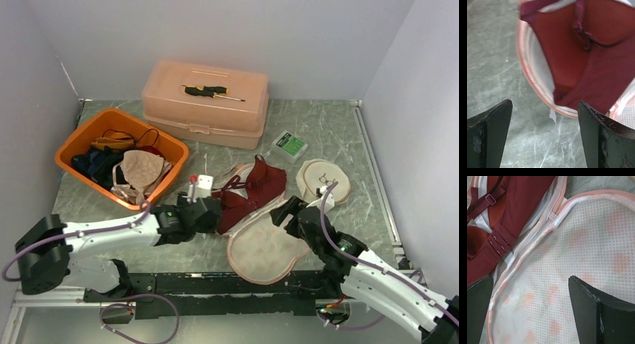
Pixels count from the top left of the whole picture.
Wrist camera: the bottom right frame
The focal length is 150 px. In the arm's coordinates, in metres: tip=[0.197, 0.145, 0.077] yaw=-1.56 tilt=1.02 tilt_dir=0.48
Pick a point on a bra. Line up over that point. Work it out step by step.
Bra: pixel (487, 242)
Where the gripper would land: (563, 272)
Gap right in the image ≈ -0.107 m
Gap up in the image ≈ 0.043 m
Image right, in the arm's axes = (cos(yaw), sin(yaw)) = (cos(-1.56), sin(-1.56)) = (0.011, -1.000)
Image up, in the arm's axes = (-sin(yaw), cos(yaw)) = (1.000, 0.011)
Move = gap right × image right + gap up × image up = -0.107 × (0.011, -1.000) + 0.043 × (1.000, 0.011) = (0.042, 0.107) m
Target = tip + move = (0.197, 0.145) + (0.042, 0.107) = (0.239, 0.252) m
Distance to move = √(0.042² + 0.107²) = 0.115 m
Lined up to begin with (within 0.02 m)? 0.115 ≥ 0.02, so no
